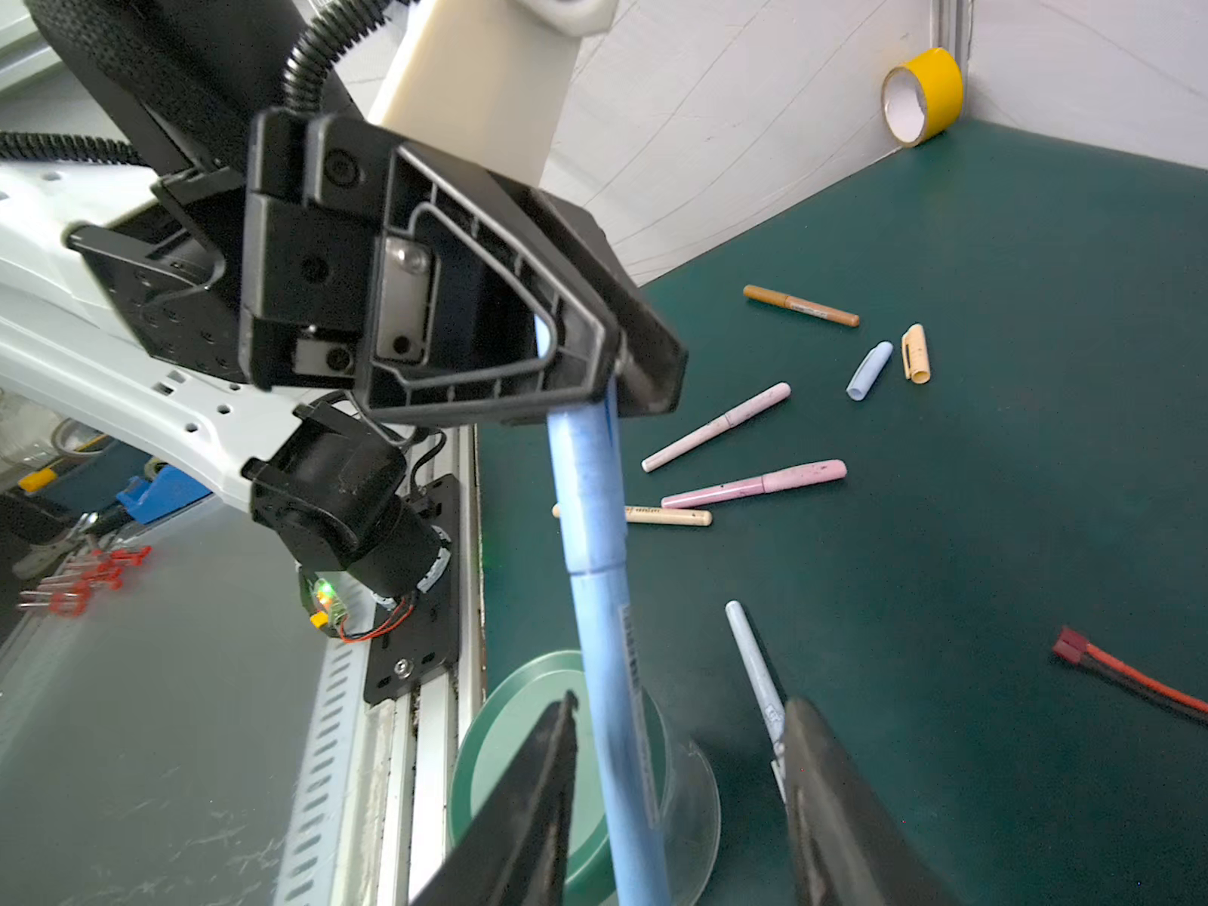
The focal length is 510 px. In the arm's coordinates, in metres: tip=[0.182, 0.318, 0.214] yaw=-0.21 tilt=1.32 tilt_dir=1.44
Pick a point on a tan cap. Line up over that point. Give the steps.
Tan cap: at (916, 355)
Going straight down, the gripper lands: below the image
Gap right in the image ≈ 0.148 m
Gap up in the image ≈ 0.304 m
Image right, in the arm's axes = (cos(yaw), sin(yaw)) = (cos(-0.21), sin(-0.21)) = (0.978, -0.208)
Image up, in the arm's axes = (-sin(yaw), cos(yaw)) = (0.208, 0.978)
Move = gap right × image right + gap up × image up = 0.148 × (0.978, -0.208) + 0.304 × (0.208, 0.978) = (0.208, 0.267) m
Target = tip + move = (0.182, 0.318) + (0.208, 0.267) = (0.390, 0.585) m
Distance to move = √(0.208² + 0.267²) = 0.338 m
Lined up before the move (within 0.02 m)? 0.338 ≥ 0.02, so no
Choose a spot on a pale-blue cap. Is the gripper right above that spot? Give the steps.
Pale-blue cap: at (868, 371)
Going straight down, the gripper lands: below the image
Gap right in the image ≈ 0.111 m
Gap up in the image ≈ 0.303 m
Image right, in the arm's axes = (cos(yaw), sin(yaw)) = (cos(-0.21), sin(-0.21)) = (0.978, -0.208)
Image up, in the arm's axes = (-sin(yaw), cos(yaw)) = (0.208, 0.978)
Move = gap right × image right + gap up × image up = 0.111 × (0.978, -0.208) + 0.303 × (0.208, 0.978) = (0.172, 0.273) m
Target = tip + move = (0.182, 0.318) + (0.172, 0.273) = (0.354, 0.591) m
Distance to move = √(0.172² + 0.273²) = 0.323 m
Lined up (within 0.02 m)? 0.323 ≥ 0.02, so no
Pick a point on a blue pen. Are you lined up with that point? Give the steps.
Blue pen: at (605, 651)
Going straight down, the gripper lands: below the image
Gap right in the image ≈ -0.012 m
Gap up in the image ≈ 0.013 m
Image right, in the arm's axes = (cos(yaw), sin(yaw)) = (cos(-0.21), sin(-0.21)) = (0.978, -0.208)
Image up, in the arm's axes = (-sin(yaw), cos(yaw)) = (0.208, 0.978)
Move = gap right × image right + gap up × image up = -0.012 × (0.978, -0.208) + 0.013 × (0.208, 0.978) = (-0.009, 0.015) m
Target = tip + move = (0.182, 0.318) + (-0.009, 0.015) = (0.173, 0.333) m
Distance to move = √((-0.009)² + 0.015²) = 0.017 m
Lined up (within 0.02 m)? 0.017 < 0.02, so yes
